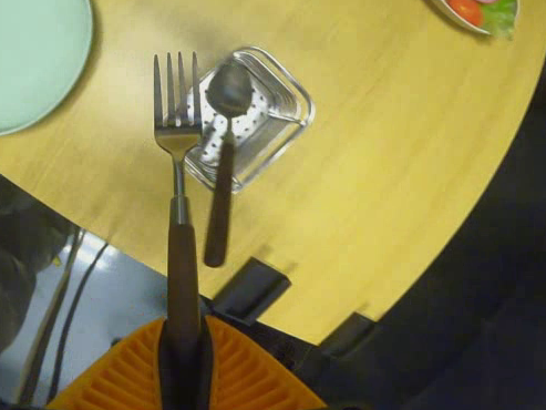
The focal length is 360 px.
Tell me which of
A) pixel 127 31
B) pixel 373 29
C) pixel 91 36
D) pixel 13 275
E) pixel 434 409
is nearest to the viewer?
pixel 91 36

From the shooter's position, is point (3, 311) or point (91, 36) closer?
point (91, 36)

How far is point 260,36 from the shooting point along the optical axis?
31.1 centimetres

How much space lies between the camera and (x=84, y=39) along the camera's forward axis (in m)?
0.259

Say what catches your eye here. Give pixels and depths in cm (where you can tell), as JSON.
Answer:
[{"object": "pale green plate", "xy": [2, 41], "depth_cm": 24.3}, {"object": "spoon", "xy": [225, 153]}, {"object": "fork", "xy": [177, 144]}, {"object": "holder", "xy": [259, 115], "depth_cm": 33.3}]

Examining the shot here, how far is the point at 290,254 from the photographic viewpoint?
0.389m

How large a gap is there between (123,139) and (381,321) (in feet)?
1.400

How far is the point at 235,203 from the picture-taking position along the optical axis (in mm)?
357

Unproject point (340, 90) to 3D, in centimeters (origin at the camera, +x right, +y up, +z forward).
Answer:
(7.2, 12.9, 34.6)

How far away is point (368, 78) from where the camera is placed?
0.349 metres

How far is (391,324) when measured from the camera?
49.0 centimetres

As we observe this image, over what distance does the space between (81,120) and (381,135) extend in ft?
0.997

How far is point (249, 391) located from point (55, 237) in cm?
72.4

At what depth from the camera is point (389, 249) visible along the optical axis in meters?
0.421

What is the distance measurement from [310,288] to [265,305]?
5.9 cm

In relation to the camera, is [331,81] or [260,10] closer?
[260,10]

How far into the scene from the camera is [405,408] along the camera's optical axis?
0.592 meters

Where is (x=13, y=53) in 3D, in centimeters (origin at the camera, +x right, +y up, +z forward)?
(-23.8, 16.5, 25.0)
